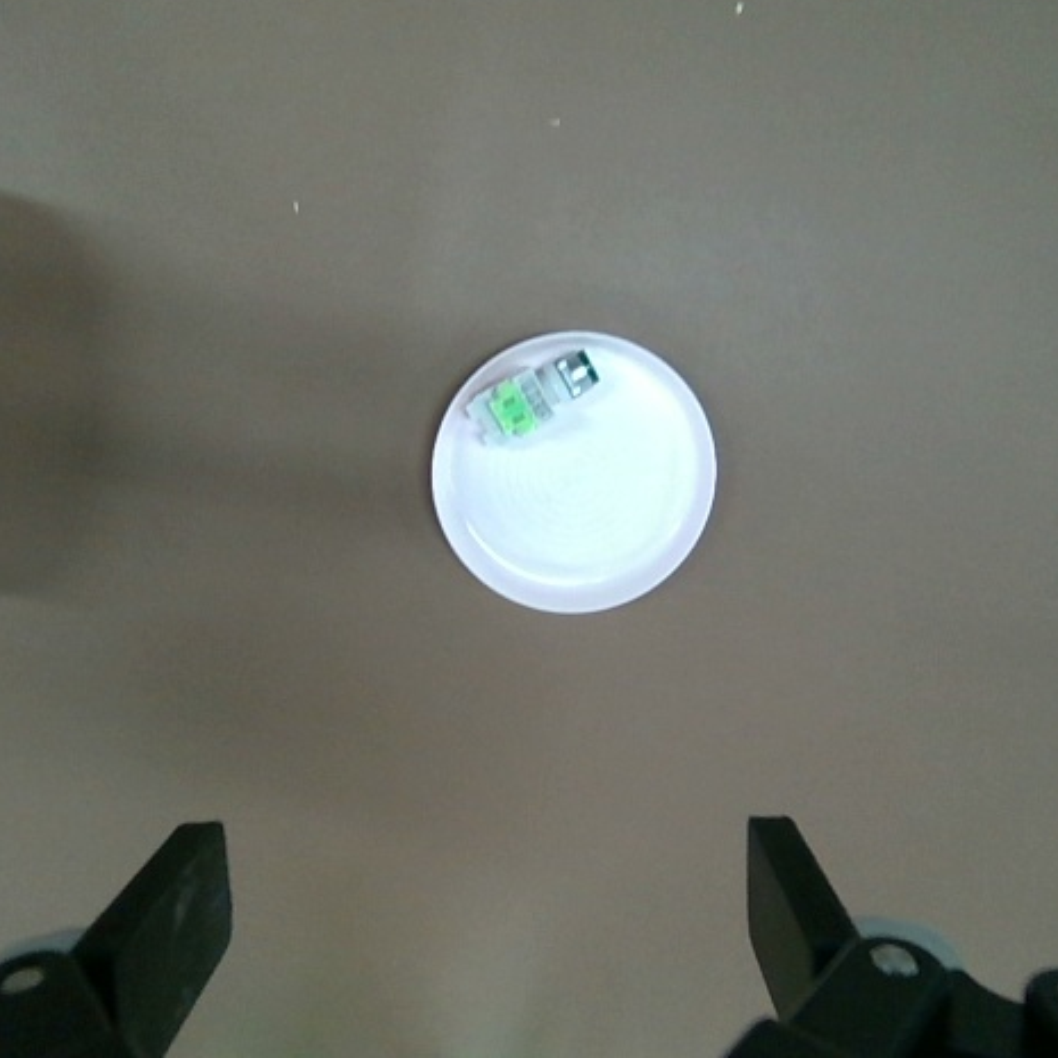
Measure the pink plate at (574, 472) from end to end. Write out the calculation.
Real span ≈ 18.8 cm
Endpoints: (431, 473), (717, 473)
Apparent span = 717 − 431 = 286 px
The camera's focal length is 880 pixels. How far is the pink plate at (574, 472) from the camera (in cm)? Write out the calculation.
Distance from the camera = focal length × real span / apparent span = 880 × 18.8 / 286 = 57.8 cm
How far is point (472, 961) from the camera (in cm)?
67.4
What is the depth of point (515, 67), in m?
0.530
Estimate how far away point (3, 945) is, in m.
0.651
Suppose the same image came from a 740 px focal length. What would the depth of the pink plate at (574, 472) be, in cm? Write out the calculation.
Distance from the camera = focal length × real span / apparent span = 740 × 18.8 / 286 = 48.6 cm
